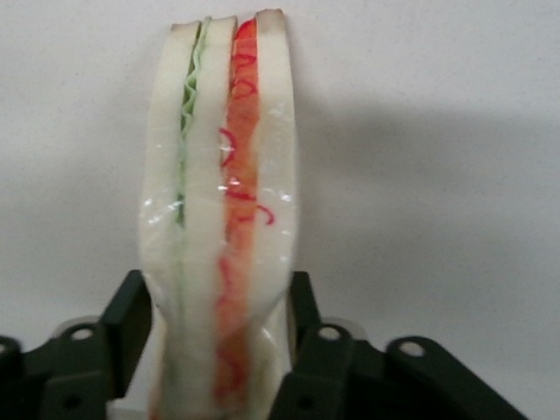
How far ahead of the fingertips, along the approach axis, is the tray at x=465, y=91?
0.037m
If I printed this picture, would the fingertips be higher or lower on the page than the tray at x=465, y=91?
lower
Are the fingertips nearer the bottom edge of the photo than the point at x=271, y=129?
yes
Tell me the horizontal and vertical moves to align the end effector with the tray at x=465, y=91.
right 0.099m and up 0.069m
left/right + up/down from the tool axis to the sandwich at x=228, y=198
right 0.004m and up 0.040m
